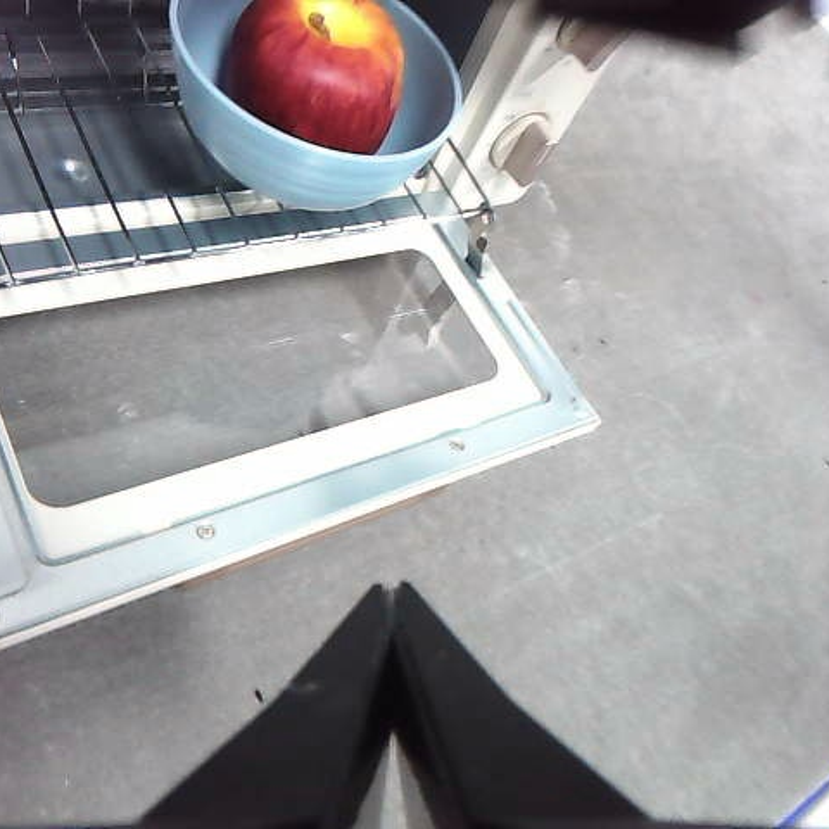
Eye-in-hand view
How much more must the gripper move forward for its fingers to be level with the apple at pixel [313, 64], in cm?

23.7cm.

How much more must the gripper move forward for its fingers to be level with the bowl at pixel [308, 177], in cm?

22.0cm.

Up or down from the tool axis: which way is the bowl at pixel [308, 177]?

The gripper should go up.

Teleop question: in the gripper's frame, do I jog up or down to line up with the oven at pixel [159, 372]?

Shift down.

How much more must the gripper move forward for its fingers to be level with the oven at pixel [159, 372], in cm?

25.6cm.

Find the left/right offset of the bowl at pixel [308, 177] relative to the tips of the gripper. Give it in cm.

Roughly 3.5cm left.

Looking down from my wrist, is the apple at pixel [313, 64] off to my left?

yes

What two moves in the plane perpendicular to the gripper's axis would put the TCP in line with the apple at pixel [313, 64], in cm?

Go 3.3cm left and 9.2cm up.

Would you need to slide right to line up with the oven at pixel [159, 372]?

no

